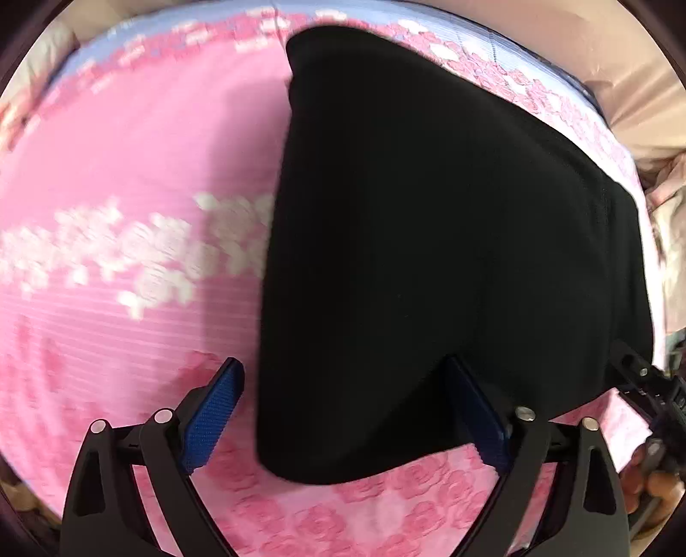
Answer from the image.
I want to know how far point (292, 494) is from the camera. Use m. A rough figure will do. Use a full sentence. Measured from the camera, point (292, 494) is 0.10m away.
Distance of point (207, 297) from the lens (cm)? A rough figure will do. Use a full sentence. The distance from the camera to point (207, 297) is 11cm.
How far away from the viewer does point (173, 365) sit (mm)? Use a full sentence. From where the picture was taken, point (173, 365) is about 102mm away.
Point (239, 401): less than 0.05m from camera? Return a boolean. false
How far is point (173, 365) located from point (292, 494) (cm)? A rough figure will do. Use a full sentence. In the real scene, point (173, 365) and point (292, 494) are separated by 8cm, point to point.
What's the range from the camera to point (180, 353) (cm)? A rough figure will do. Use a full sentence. Point (180, 353) appears at a camera distance of 10cm.
